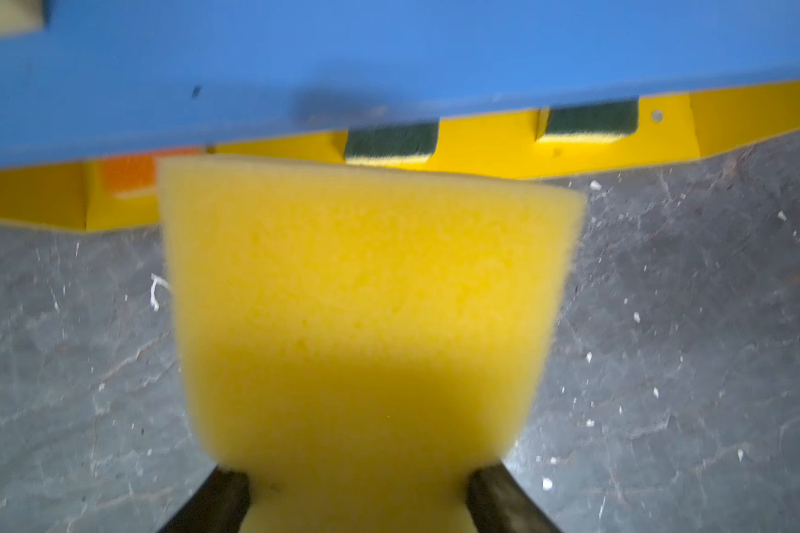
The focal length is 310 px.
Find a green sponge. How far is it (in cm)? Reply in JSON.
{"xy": [388, 146], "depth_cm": 22.1}
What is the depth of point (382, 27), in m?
0.111
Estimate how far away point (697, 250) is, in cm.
25.5
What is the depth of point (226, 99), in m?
0.107
